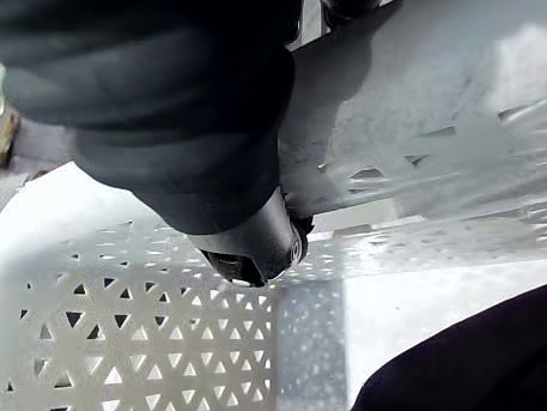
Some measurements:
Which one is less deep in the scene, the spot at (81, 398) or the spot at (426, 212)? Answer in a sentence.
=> Looking at the spot at (81, 398) and the spot at (426, 212), the camera sits closer to the spot at (426, 212).
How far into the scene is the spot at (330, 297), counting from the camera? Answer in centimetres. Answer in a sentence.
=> The spot at (330, 297) has a depth from the camera of 29.4cm.
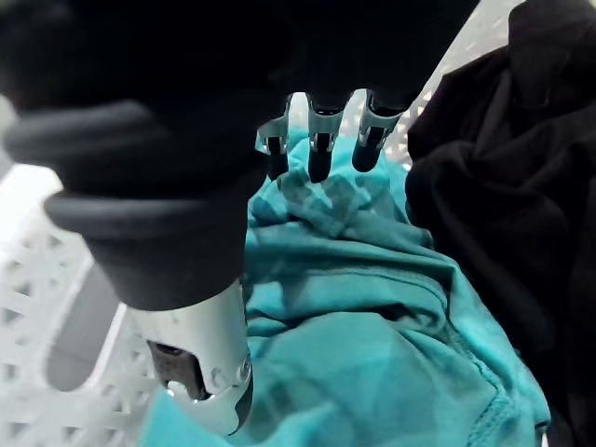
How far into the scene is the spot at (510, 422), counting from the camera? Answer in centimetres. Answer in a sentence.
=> The spot at (510, 422) has a depth from the camera of 12.0cm.
